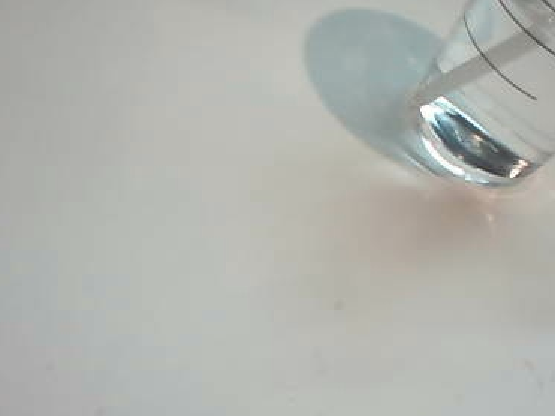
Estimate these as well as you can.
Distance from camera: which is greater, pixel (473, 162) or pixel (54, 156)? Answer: pixel (473, 162)
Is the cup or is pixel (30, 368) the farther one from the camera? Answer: cup
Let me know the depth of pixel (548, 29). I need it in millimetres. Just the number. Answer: 233
